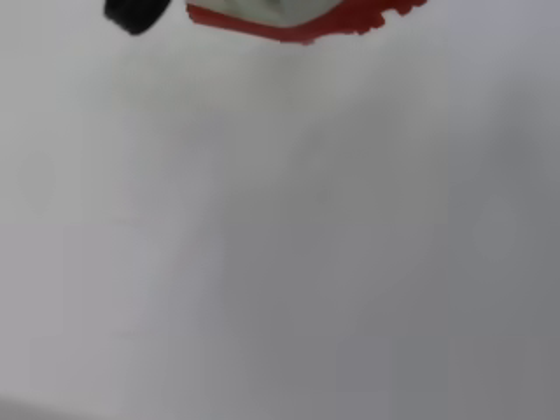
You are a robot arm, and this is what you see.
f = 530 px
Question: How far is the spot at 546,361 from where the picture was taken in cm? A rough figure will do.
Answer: ~29 cm

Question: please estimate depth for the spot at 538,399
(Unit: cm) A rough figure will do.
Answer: ~28 cm

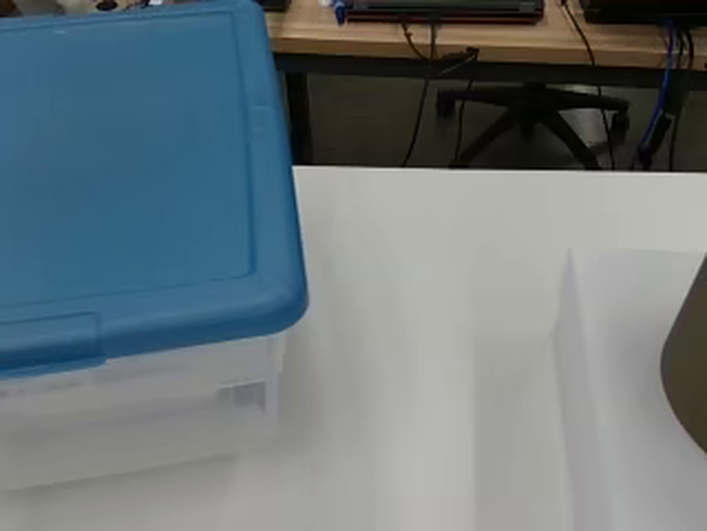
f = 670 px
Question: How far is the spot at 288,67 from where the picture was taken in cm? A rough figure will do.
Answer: ~127 cm

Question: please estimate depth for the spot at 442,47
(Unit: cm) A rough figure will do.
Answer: ~119 cm

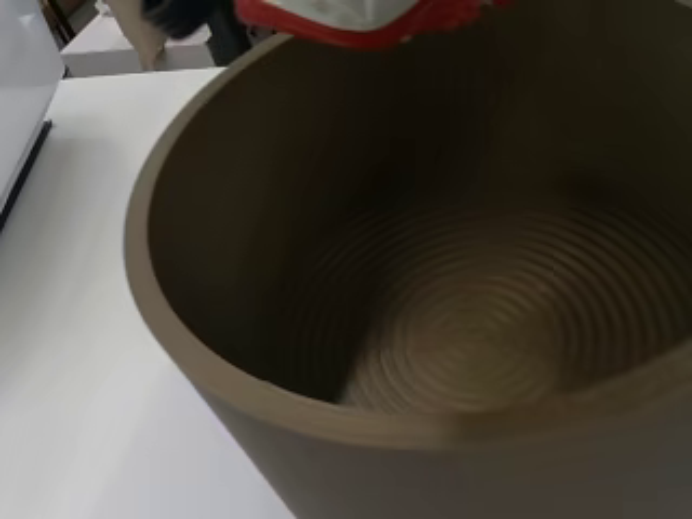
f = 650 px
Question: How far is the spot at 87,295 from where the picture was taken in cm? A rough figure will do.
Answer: ~48 cm

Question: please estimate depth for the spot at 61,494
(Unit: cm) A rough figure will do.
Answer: ~37 cm

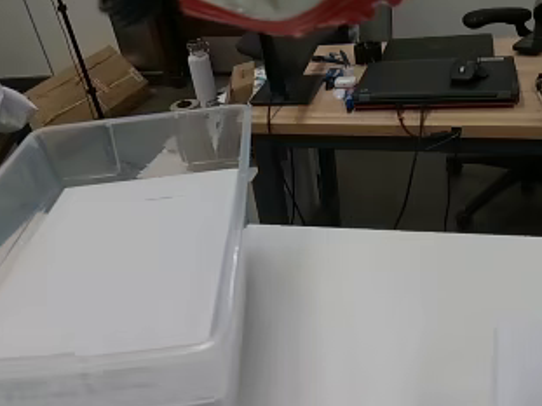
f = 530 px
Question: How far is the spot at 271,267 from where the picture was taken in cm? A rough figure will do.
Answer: ~72 cm

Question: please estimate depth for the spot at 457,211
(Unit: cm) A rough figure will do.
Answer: ~215 cm

